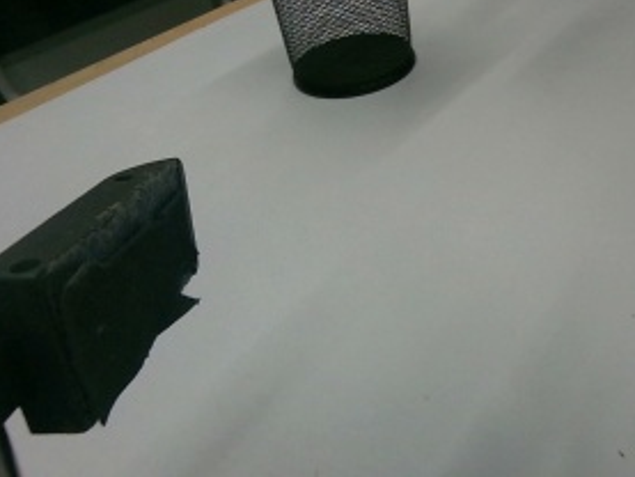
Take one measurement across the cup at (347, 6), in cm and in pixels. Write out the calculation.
Real span ≈ 7.9 cm
Opposite edges: (277, 15), (406, 0)
Span in pixels = √((406 − 277)² + (15 − 0)²) = 130 px
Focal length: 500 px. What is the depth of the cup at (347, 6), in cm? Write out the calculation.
Distance from the camera = focal length × real span / span in pixels = 500 × 7.9 / 130 = 30.4 cm
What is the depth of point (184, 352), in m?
0.179
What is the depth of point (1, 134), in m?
0.350
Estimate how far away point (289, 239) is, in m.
0.218
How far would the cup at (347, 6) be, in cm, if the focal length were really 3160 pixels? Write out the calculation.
Distance from the camera = focal length × real span / span in pixels = 3160 × 7.9 / 130 = 192.0 cm
